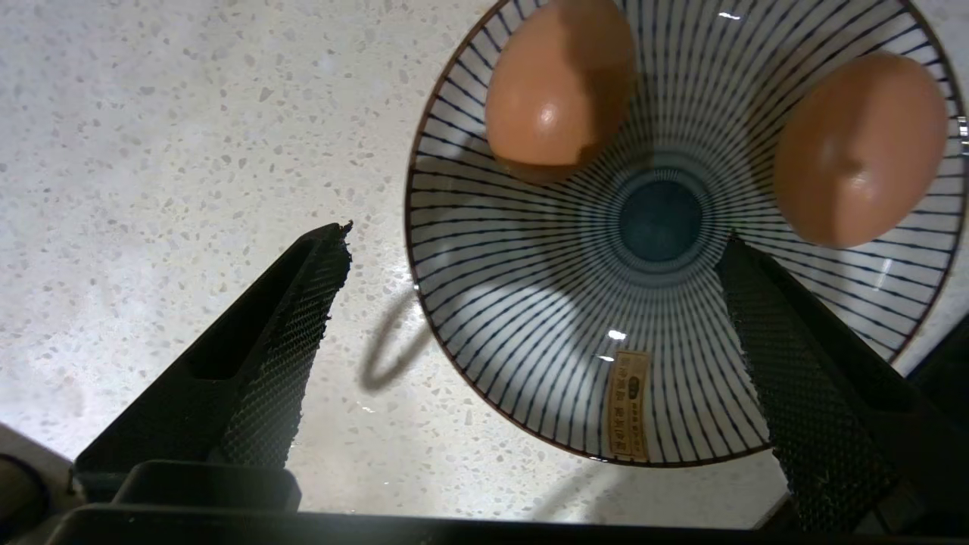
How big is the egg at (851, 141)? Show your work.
Physical size ≈ 4.5 cm
Endpoints: (806, 96), (915, 205)
Size in the image = √((915 − 806)² + (205 − 96)²) = 154 px
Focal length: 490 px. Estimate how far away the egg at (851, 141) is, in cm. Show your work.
Distance from the camera = focal length × physical size / size in the image = 490 × 4.5 / 154 = 14.3 cm
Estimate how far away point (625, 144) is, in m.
0.18
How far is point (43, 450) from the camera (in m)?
0.23
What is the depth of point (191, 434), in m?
0.07
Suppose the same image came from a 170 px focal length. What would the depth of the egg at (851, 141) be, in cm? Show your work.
Distance from the camera = focal length × physical size / size in the image = 170 × 4.5 / 154 = 5.0 cm
